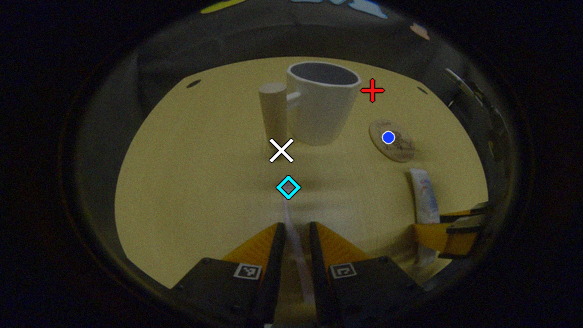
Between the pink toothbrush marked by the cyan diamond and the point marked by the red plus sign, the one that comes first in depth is the pink toothbrush marked by the cyan diamond.
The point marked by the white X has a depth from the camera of one hundred ninety-seven millimetres.
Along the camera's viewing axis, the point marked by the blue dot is two hundred five millimetres out.
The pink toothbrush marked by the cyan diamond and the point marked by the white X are sixty-one millimetres apart.
